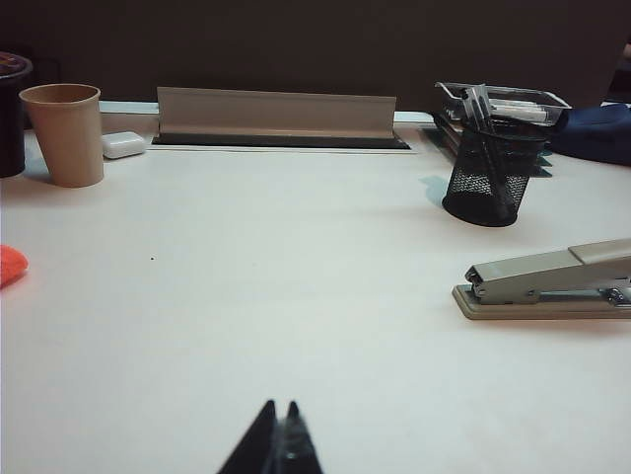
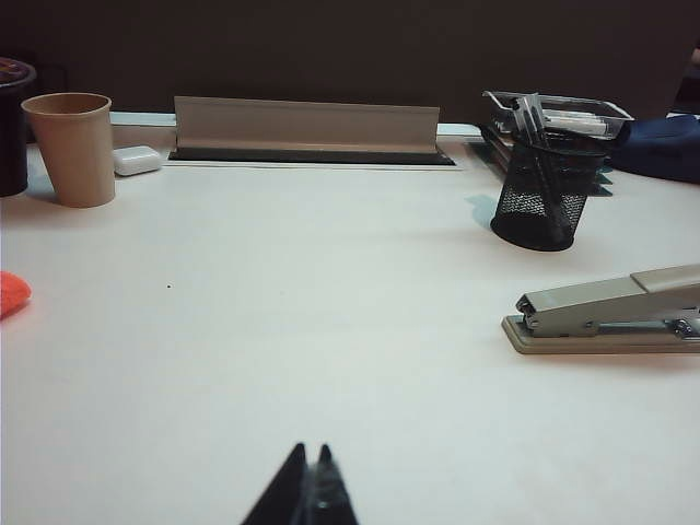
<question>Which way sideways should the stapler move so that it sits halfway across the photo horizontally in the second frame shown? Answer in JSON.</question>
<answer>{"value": "left"}</answer>
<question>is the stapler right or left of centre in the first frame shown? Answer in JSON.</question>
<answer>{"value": "right"}</answer>
